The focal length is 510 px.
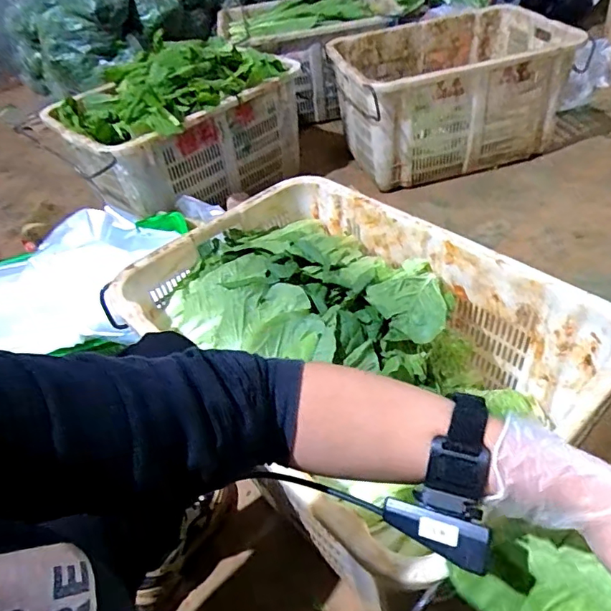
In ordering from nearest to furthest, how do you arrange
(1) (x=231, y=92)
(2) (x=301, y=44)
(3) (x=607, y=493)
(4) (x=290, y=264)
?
(3) (x=607, y=493), (4) (x=290, y=264), (1) (x=231, y=92), (2) (x=301, y=44)

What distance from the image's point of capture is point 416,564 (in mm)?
470

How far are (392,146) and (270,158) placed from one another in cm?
37.7

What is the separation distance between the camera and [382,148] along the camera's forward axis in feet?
5.027

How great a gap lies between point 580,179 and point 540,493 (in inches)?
61.31

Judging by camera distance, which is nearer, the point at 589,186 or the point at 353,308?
the point at 353,308

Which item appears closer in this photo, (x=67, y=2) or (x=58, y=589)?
(x=58, y=589)

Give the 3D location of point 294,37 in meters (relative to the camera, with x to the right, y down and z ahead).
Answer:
(-0.042, -1.008, 1.901)

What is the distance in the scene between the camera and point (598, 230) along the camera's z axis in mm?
1368

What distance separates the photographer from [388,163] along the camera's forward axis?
1538 millimetres

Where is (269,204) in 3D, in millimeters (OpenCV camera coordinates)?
(-72, -201, 1008)

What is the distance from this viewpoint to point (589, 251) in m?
1.308

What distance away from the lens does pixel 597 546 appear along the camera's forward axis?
0.936 feet

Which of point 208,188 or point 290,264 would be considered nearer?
point 290,264

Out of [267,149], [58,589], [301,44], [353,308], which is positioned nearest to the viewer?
[58,589]

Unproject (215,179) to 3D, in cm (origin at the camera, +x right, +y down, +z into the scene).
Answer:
(-26.8, -37.5, 150.5)

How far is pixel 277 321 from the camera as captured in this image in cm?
78.3

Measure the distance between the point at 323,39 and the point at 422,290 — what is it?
1.458 metres

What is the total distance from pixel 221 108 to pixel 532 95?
92.6 cm

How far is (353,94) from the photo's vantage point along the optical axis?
156.5 centimetres

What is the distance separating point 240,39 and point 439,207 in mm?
1033

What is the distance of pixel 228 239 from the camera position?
97.3cm

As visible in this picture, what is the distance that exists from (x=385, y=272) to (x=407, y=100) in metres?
0.837
